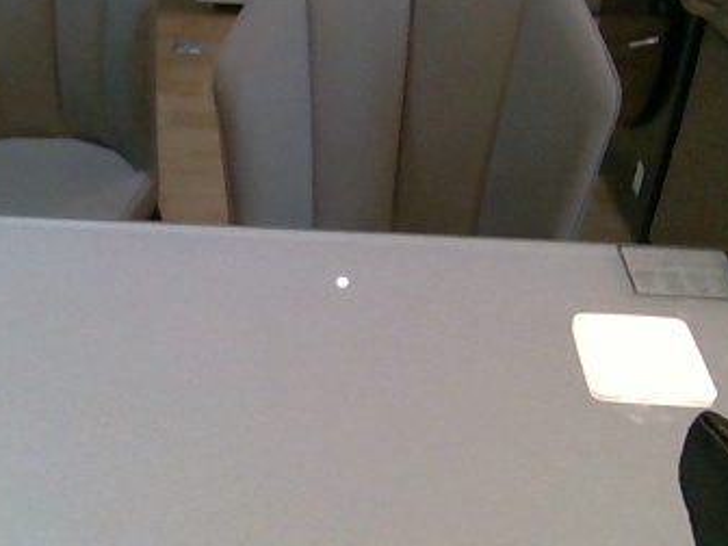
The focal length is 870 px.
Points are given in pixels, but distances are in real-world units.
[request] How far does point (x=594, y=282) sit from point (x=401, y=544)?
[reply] I get 345 mm.
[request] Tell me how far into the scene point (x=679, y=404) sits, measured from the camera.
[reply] About 654 mm.
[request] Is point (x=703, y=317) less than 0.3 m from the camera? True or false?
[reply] false
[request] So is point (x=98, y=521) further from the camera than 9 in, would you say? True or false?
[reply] true
